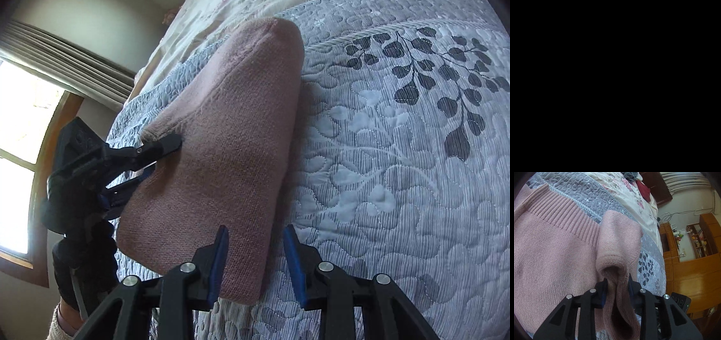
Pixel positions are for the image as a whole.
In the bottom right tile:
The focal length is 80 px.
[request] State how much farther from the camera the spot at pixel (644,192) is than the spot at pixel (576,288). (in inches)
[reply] by 25.4 inches
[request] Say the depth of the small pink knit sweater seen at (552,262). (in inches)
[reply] Somewhere near 3.4 inches.
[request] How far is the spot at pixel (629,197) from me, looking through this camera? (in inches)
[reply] About 17.3 inches.
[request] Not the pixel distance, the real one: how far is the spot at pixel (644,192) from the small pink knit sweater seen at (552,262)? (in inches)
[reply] That's roughly 46.1 inches.
